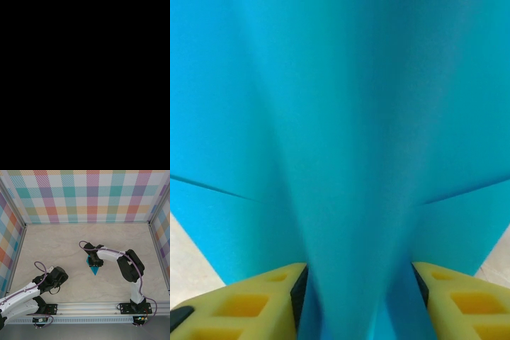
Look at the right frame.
What side-to-side motion aligns the claw with the plane at pixel (344, 127) (millimetres)?
Left 4 mm.
